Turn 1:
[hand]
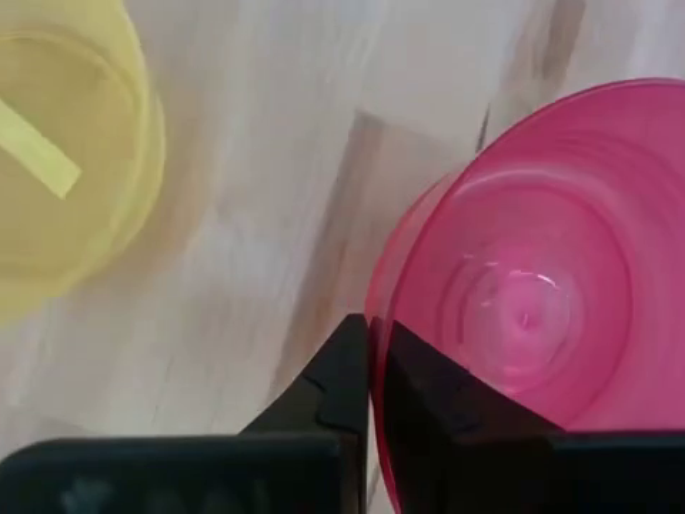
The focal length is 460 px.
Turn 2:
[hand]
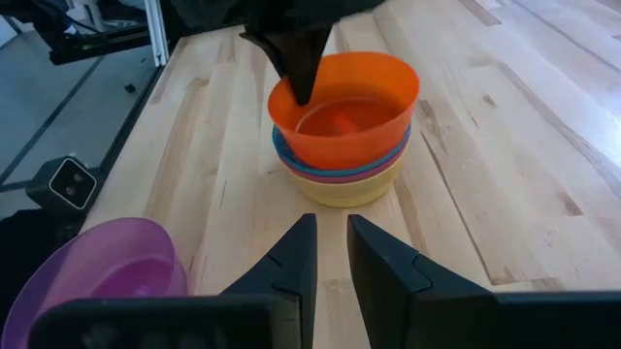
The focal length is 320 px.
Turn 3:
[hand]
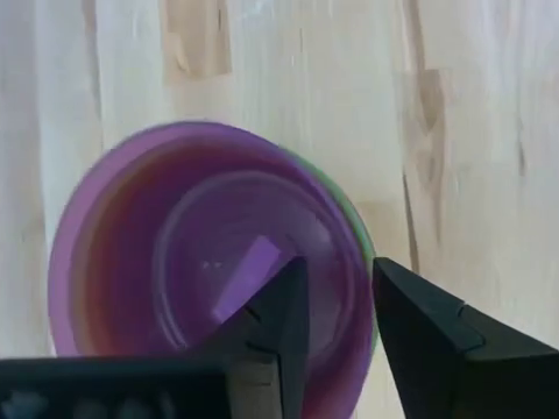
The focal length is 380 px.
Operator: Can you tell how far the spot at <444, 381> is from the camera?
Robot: 2.5 in.
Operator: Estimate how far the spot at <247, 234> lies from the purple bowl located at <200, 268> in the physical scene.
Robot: 0.9 in.
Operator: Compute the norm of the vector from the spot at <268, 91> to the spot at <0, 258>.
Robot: 8.0 in.
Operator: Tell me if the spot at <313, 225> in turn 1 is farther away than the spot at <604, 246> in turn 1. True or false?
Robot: True.
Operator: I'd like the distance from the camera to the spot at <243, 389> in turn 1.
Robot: 6.3 in.
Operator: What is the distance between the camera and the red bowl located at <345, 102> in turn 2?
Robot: 11.3 in.
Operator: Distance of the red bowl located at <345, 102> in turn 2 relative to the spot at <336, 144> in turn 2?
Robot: 3.7 in.
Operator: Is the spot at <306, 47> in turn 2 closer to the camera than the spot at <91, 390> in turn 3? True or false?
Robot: False.
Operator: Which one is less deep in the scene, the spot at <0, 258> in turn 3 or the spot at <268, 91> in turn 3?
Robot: The spot at <268, 91> in turn 3.
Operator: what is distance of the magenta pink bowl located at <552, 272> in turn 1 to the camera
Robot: 5.5 in.
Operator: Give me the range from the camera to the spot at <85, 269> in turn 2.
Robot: 10.2 in.
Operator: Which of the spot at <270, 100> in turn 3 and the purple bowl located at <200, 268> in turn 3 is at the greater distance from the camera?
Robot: The spot at <270, 100> in turn 3.
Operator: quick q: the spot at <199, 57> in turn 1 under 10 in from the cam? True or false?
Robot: True.
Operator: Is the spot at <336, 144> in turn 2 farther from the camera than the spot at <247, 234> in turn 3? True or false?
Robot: True.
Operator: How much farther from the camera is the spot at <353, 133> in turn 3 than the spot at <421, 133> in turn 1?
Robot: 1.1 in.
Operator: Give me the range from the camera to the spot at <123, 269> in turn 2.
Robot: 10.7 in.
